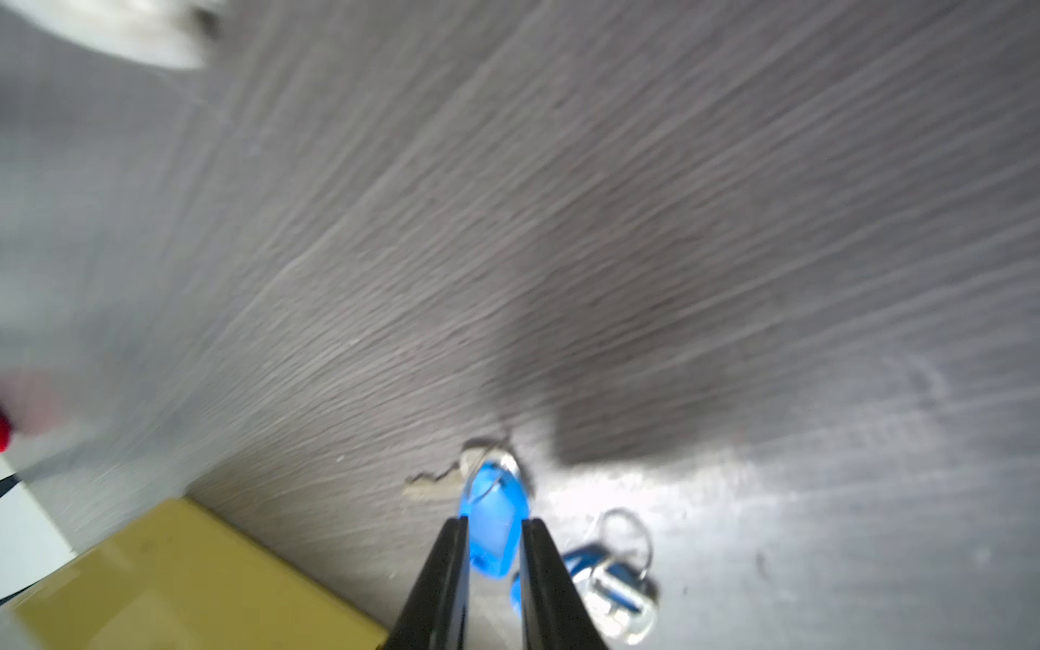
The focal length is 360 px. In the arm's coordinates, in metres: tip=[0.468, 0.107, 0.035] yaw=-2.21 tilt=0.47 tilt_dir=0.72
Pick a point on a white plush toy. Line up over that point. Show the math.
White plush toy: at (157, 32)
Going straight down, the gripper lands at: (533, 486)
Offset right in the image ≈ -0.098 m
Offset up in the image ≈ 0.113 m
Image right, in the arm's axes = (cos(yaw), sin(yaw)) = (cos(-2.21), sin(-2.21)) = (-0.597, -0.803)
Image up, in the arm's axes = (-sin(yaw), cos(yaw)) = (0.803, -0.597)
Move = offset right × image right + offset up × image up = -0.098 × (-0.597, -0.803) + 0.113 × (0.803, -0.597) = (0.149, 0.011) m
New position = tip + move = (0.468, 0.107) + (0.149, 0.011) = (0.617, 0.118) m
Length of the move = √(0.149² + 0.011²) = 0.149 m
Lined up already (within 0.02 m)? 0.149 ≥ 0.02, so no
